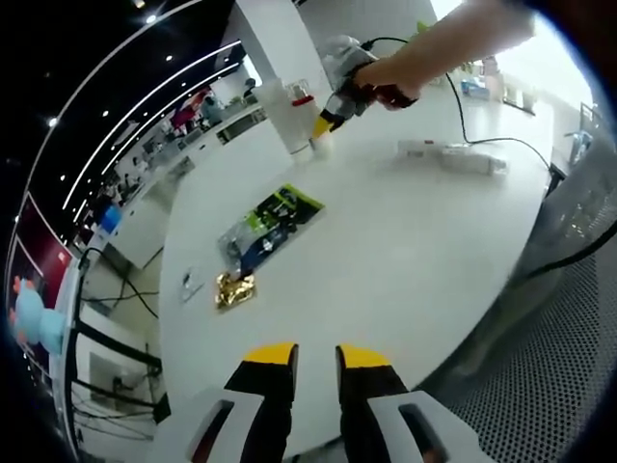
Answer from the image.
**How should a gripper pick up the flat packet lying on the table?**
Pinch it gently by a raised edge and lift slowly so it doesn't slip or tear.

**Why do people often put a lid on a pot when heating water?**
A lid traps heat and steam, so the water boils sooner.

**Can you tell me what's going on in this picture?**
A gripper with yellow-tipped fingers faces a white table holding a few packets and containers, while a person's hand holds another yellow-tipped device at the far side of an office-like room.

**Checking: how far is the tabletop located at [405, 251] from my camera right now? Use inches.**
7.8 inches

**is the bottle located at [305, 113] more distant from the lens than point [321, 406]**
yes

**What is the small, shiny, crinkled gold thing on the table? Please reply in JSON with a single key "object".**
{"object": "crumpled gold foil wrapper"}

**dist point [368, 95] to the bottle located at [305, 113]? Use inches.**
4.8 inches

